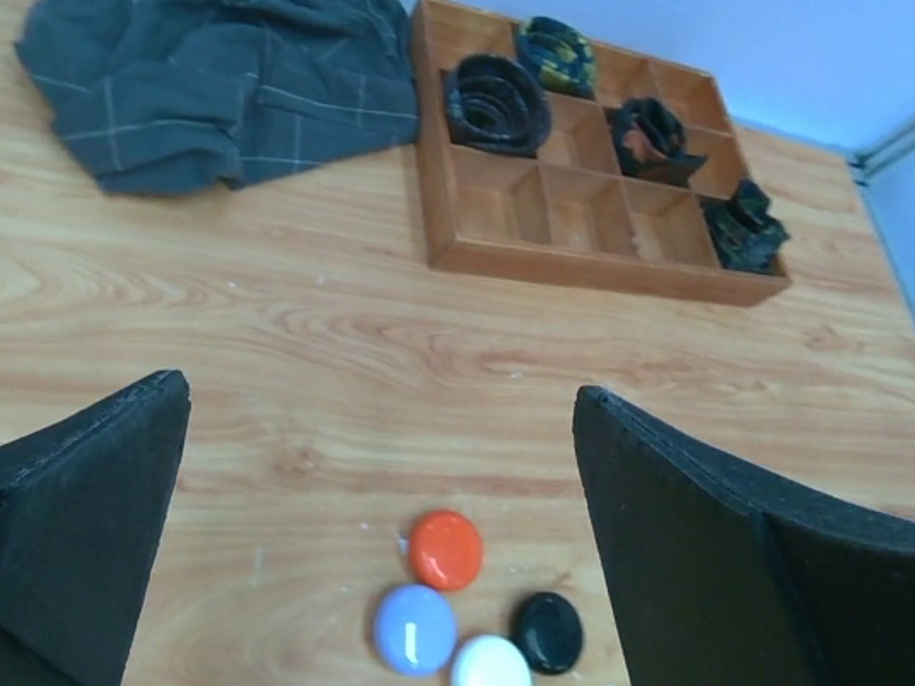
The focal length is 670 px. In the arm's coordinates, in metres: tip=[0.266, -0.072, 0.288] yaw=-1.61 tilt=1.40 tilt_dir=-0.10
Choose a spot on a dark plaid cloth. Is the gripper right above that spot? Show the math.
Dark plaid cloth: at (195, 52)
Where the gripper would land: (213, 572)
Gap right in the image: about -0.068 m
Gap up in the image: about 0.318 m
Image right, in the arm's axes = (cos(yaw), sin(yaw)) = (cos(-1.61), sin(-1.61)) = (-0.039, -0.999)
Image up, in the arm's axes = (-sin(yaw), cos(yaw)) = (0.999, -0.039)
Move = gap right * image right + gap up * image up = -0.068 * (-0.039, -0.999) + 0.318 * (0.999, -0.039) = (0.320, 0.056) m
Target = tip + move = (0.266, -0.072) + (0.320, 0.056) = (0.586, -0.016) m
Length of the move = sqrt(0.320^2 + 0.056^2) = 0.325 m
Lined up (within 0.02 m)? 0.325 >= 0.02, so no
